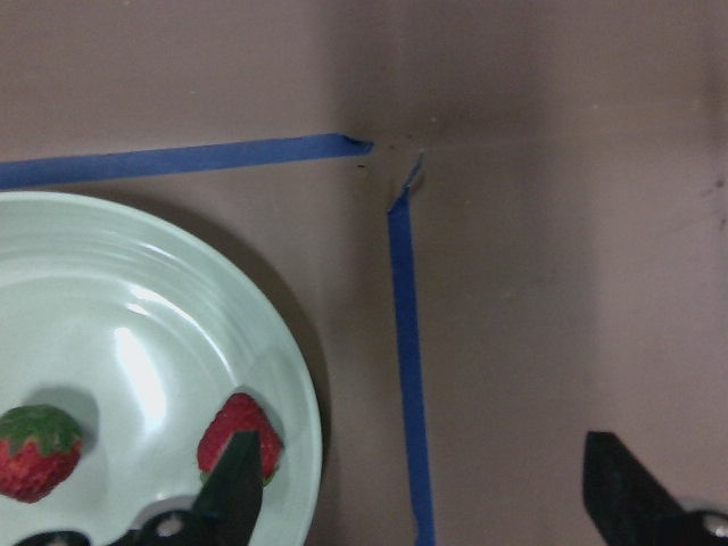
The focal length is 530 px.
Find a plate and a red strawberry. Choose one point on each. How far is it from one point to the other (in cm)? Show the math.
Plate: pixel (132, 329), depth ≈ 20.9 cm
Red strawberry: pixel (39, 435), depth ≈ 19.6 cm
Difference in the image plane ≈ 4.8 cm
Depth difference = 20.9 − 19.6 = 1.3 cm
Straight-line distance = √(difference in the image plane² + depth difference²) = √(4.8² + 1.3²) = 5.0 cm
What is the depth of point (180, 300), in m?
0.21
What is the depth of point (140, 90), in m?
0.20
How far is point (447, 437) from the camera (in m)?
0.24
